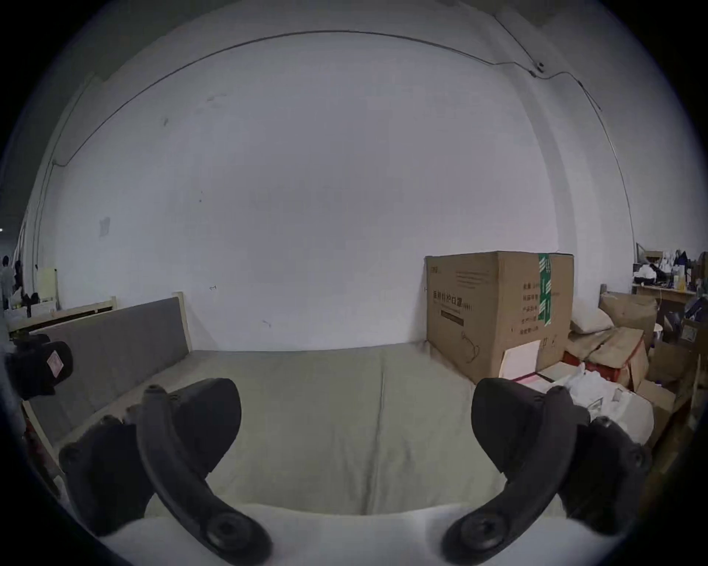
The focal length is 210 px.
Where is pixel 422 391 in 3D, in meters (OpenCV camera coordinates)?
(0.247, 0.387, 0.663)

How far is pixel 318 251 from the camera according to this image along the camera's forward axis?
3.629 ft

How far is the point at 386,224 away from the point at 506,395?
1.130 m

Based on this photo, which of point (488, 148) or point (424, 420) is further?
point (488, 148)

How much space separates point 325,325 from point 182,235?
1077 mm

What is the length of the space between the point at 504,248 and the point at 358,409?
1.345m

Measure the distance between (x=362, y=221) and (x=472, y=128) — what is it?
1.151 meters

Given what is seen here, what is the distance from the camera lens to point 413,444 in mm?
417

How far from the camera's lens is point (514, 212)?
1.173 metres

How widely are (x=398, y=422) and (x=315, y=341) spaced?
0.714 m

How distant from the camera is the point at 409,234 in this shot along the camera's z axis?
3.732 ft

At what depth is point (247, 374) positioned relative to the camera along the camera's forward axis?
2.672 feet

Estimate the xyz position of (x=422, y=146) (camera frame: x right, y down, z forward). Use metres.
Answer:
(0.428, -0.860, 1.091)

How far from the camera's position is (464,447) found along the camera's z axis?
368 millimetres

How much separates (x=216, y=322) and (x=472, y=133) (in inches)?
84.36

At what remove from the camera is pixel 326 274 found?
111.9cm

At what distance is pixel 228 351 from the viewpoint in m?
1.070

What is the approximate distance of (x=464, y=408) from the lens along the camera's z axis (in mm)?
526

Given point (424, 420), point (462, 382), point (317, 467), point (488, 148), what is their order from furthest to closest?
point (488, 148) → point (462, 382) → point (424, 420) → point (317, 467)

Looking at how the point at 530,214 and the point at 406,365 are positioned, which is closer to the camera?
the point at 406,365

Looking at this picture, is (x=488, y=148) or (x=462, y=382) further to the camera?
(x=488, y=148)

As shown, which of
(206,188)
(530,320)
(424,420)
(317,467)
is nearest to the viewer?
(317,467)

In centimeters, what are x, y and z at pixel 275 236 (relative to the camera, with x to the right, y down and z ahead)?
(-43.0, -25.9, 107.7)
